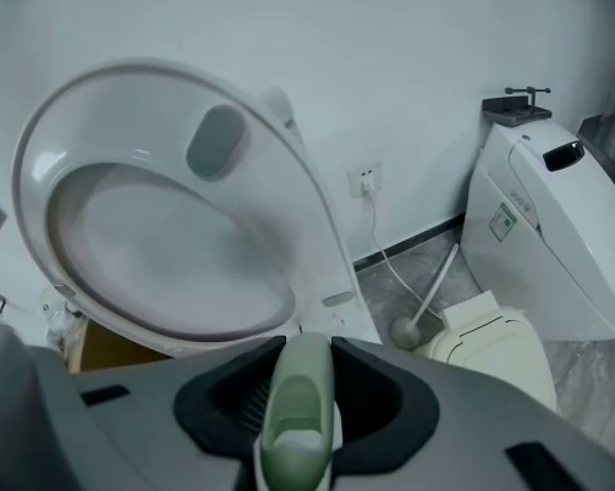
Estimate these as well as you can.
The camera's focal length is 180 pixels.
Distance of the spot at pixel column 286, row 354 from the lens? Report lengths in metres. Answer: about 0.09 m
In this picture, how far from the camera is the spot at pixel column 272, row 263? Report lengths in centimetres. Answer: about 16 cm
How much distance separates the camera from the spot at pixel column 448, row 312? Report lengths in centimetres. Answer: about 26 cm
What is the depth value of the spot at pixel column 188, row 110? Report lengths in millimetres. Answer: about 71 mm
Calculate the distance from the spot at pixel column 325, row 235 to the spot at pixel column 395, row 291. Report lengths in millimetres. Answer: about 639 mm
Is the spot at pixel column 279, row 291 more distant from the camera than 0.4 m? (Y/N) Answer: N
